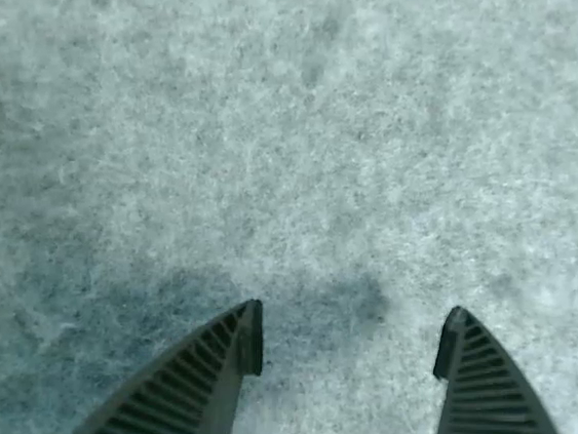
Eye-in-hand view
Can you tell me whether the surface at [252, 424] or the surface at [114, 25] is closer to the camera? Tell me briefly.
That would be the surface at [252, 424].
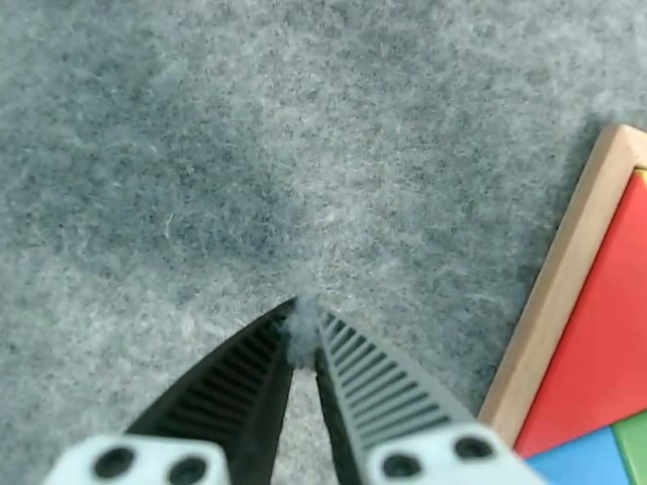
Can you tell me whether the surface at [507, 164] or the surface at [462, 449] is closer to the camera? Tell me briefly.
That would be the surface at [462, 449].
